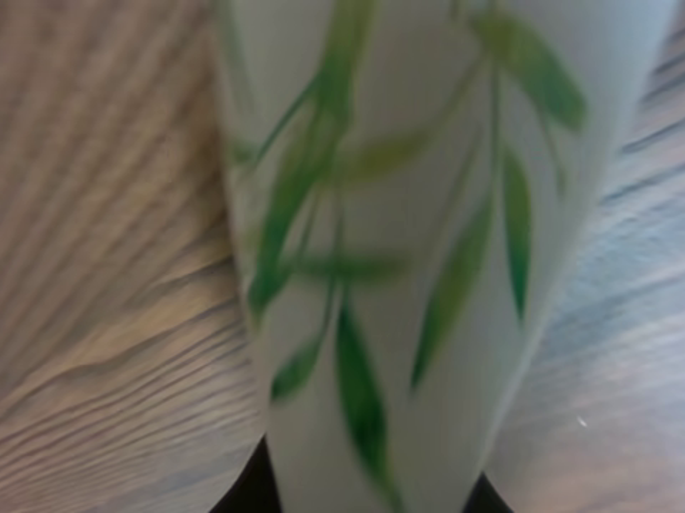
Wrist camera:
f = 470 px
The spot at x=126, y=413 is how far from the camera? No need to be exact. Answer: 18 cm
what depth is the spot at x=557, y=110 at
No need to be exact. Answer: 9 cm
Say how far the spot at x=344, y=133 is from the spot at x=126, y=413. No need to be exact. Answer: 15 cm
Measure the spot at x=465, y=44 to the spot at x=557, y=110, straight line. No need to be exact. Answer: 2 cm
